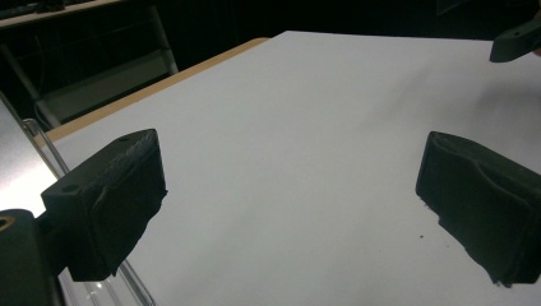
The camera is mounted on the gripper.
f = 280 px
pixel column 40, row 61 distance from lens: 148.0 cm
pixel column 28, row 89 to pixel column 40, row 61 dist: 28.3 cm
measured distance pixel column 495, row 290 to pixel column 267, row 74: 39.2 cm
distance camera to pixel column 267, row 74: 46.1 cm
